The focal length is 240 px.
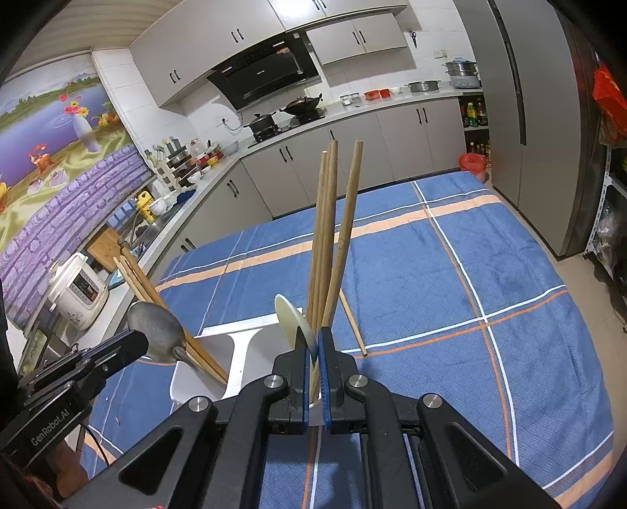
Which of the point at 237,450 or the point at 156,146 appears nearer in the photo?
the point at 237,450

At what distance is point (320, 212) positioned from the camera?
15.2 cm

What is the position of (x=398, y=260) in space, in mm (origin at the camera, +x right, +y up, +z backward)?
(121, 14, -312)

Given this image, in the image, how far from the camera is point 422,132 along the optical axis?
5.253ft

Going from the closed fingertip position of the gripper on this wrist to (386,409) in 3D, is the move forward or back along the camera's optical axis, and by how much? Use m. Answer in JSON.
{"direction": "back", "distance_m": 0.066}

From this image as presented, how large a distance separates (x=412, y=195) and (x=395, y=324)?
10.66 inches

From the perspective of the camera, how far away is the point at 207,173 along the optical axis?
70.85 inches

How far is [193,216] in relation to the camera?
1.23m

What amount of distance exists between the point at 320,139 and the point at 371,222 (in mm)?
1680

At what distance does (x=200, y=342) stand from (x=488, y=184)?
2.19m

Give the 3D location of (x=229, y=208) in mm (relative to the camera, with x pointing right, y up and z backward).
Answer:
(-569, 449, -1615)

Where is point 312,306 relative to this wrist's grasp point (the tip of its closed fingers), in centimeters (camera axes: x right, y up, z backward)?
(0.1, 1.1, -4.3)

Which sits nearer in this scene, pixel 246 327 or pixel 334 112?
pixel 246 327

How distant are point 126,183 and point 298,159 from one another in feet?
4.61

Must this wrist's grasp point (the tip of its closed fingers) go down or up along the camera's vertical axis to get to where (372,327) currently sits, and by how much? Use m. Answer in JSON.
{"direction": "down", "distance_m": 0.027}

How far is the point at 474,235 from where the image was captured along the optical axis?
0.929ft

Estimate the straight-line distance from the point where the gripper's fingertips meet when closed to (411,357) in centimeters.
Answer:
14.2

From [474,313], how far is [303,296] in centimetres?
22.3

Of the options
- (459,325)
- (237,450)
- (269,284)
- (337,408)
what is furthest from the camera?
(269,284)

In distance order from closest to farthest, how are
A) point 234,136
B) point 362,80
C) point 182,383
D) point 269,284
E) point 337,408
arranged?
point 337,408 < point 182,383 < point 269,284 < point 362,80 < point 234,136

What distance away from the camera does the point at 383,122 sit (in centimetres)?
159.7

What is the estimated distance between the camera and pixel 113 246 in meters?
1.15

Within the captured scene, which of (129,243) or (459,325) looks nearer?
(459,325)

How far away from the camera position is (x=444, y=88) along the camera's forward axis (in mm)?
1469

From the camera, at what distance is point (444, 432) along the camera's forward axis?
5.0 centimetres

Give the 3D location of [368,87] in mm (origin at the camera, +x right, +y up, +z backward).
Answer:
(573, 1780, -1781)

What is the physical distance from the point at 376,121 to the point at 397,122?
6.88 inches
